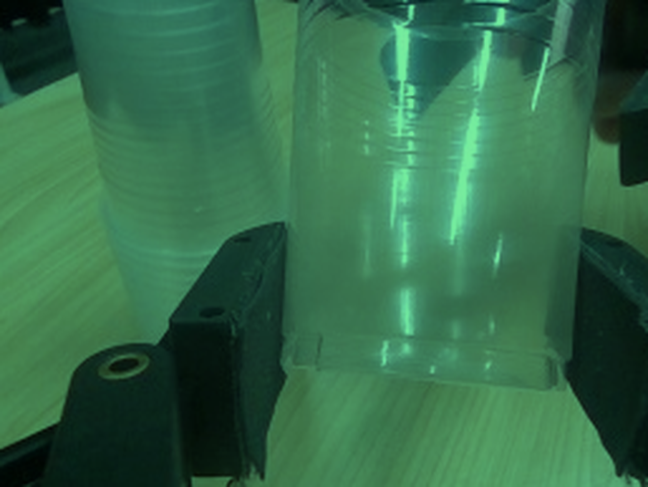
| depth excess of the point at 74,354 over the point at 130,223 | 80 mm. |
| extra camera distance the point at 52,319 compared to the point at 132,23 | 132 mm. |
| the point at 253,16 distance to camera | 171 mm. |
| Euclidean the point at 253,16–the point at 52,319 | 191 mm. |
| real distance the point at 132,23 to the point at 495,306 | 123 mm. |
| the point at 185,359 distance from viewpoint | 73 mm. |
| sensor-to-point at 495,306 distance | 81 mm. |
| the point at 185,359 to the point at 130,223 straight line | 121 mm. |
